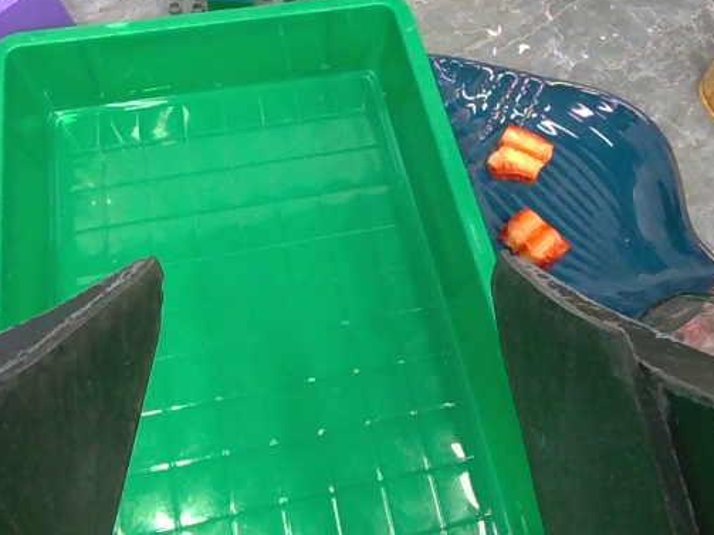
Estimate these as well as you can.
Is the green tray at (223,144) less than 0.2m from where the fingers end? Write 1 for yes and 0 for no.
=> 0
